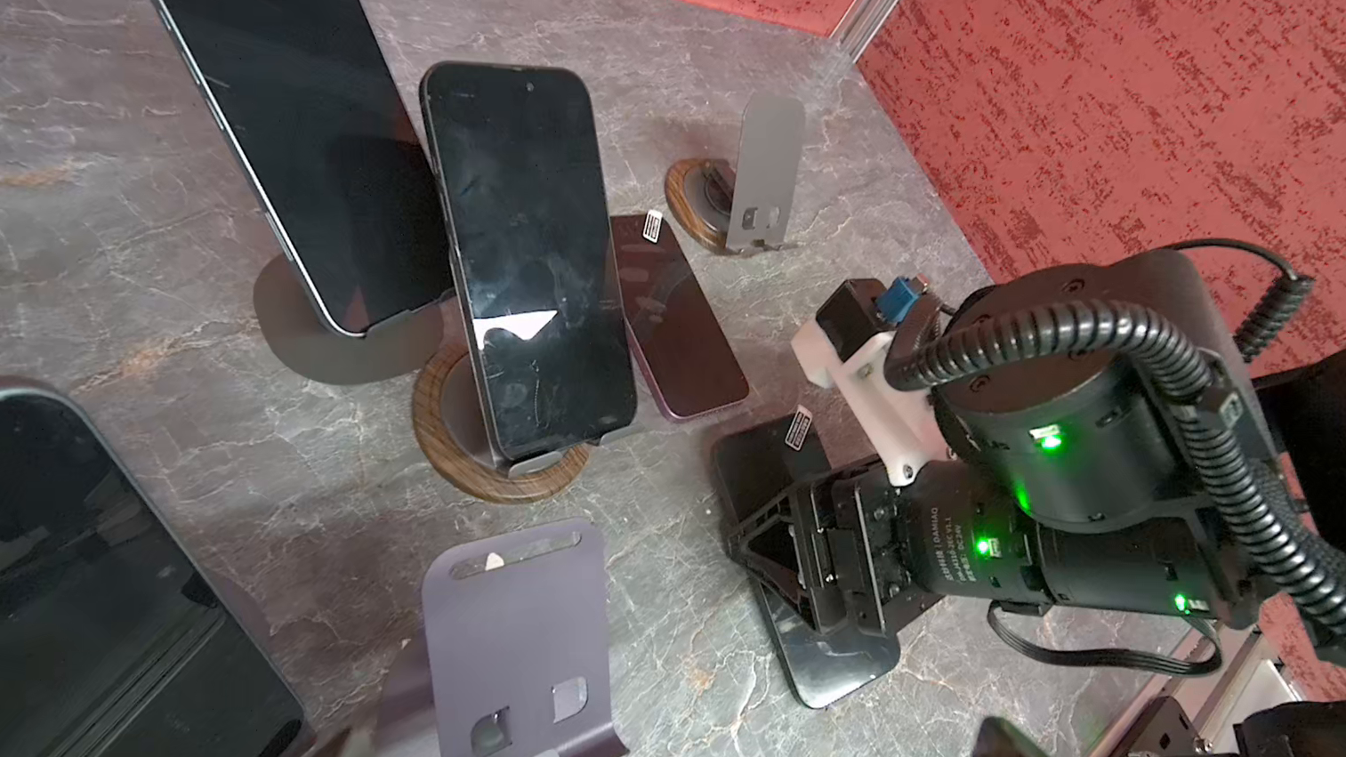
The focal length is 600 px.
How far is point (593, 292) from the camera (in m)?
0.27
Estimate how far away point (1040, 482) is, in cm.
18.3
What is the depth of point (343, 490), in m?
0.27
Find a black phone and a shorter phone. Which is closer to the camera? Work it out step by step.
Black phone: pixel (261, 14), depth ≈ 22.0 cm
Shorter phone: pixel (689, 363), depth ≈ 39.1 cm
Compare the depths: 22.0 < 39.1
Closer to the camera: black phone
